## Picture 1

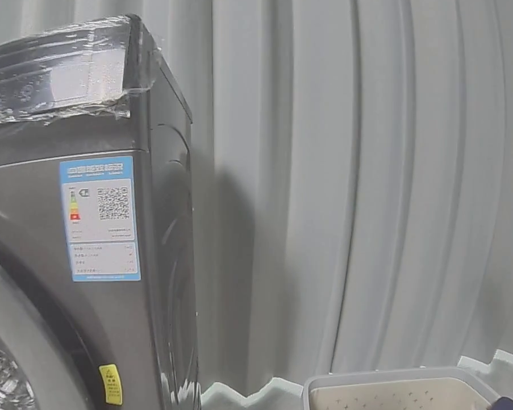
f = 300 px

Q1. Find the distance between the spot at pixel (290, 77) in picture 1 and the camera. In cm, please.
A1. The spot at pixel (290, 77) in picture 1 sits about 83.8 centimeters away.

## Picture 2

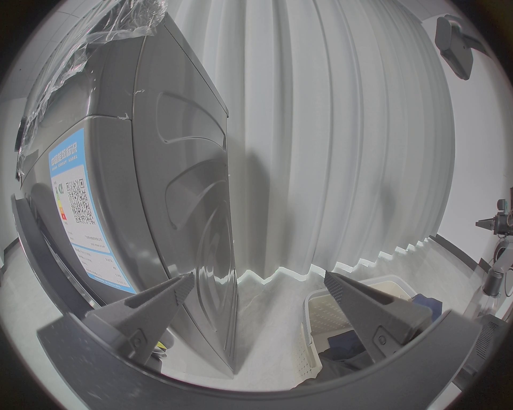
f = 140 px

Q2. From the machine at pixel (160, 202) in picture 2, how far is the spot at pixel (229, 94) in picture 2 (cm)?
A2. Approximately 56.2 centimeters.

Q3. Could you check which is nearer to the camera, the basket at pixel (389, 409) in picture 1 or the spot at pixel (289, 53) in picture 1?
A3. Closer: the basket at pixel (389, 409) in picture 1

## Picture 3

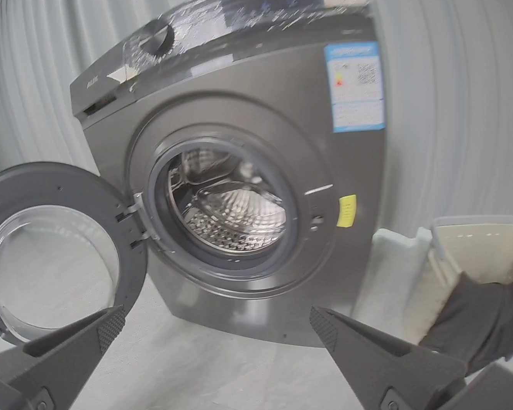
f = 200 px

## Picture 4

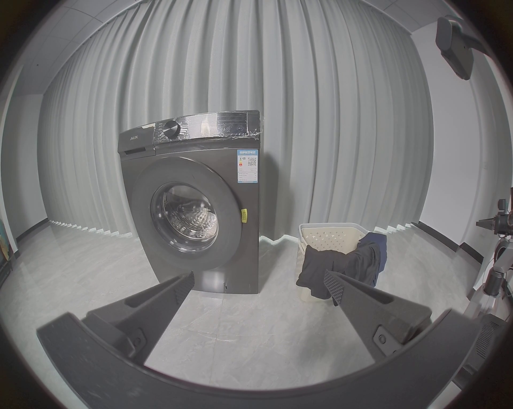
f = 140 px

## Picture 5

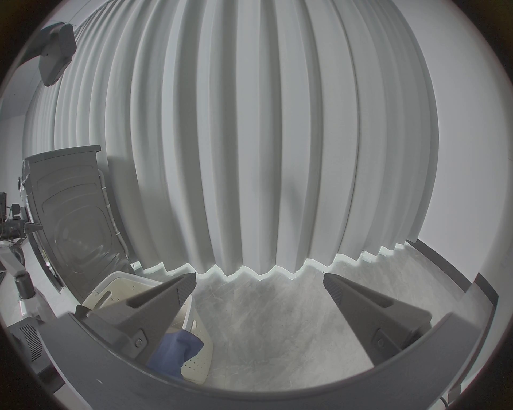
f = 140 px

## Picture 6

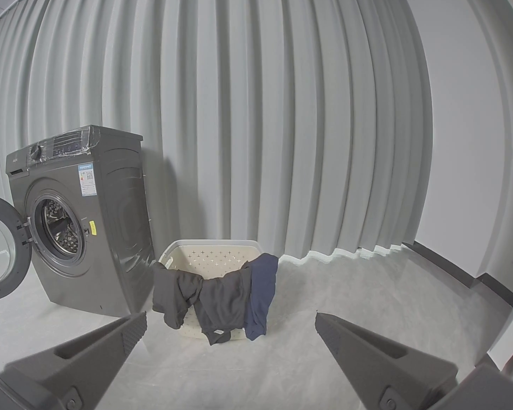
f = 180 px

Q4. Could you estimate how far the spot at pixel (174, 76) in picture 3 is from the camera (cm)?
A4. Maybe 26.0 centimeters.

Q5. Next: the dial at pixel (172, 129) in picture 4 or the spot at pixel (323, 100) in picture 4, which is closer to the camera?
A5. The dial at pixel (172, 129) in picture 4, I think.

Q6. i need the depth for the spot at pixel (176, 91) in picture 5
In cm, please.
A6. Around 44.9 centimeters.

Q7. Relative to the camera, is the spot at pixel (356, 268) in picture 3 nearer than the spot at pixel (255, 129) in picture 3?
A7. No

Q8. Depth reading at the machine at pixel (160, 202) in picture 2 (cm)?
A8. 9.9 centimeters or so.

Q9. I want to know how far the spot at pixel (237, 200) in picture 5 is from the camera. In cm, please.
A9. The camera is 69.9 centimeters from the spot at pixel (237, 200) in picture 5.

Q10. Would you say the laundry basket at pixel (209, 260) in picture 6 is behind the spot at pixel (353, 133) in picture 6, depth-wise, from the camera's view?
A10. No

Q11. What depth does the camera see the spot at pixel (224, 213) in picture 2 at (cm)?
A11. Roughly 35.7 centimeters from the viewpoint.

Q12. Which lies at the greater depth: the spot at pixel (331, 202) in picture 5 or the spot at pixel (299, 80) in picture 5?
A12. The spot at pixel (331, 202) in picture 5, by depth.

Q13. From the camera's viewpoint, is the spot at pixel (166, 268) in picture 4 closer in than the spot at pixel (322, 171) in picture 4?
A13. Yes

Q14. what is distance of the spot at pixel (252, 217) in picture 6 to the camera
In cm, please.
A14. That's 115.9 centimeters.

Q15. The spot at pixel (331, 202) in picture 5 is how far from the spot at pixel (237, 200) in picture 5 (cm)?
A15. Roughly 49.9 centimeters in a straight line.

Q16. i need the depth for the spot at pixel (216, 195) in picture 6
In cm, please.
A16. Its depth is about 107.4 centimeters.

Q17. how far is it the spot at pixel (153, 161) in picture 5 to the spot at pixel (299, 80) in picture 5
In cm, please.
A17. Around 79.7 centimeters, point to point.

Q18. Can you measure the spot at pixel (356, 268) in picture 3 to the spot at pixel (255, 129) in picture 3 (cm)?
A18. ~30.3 centimeters

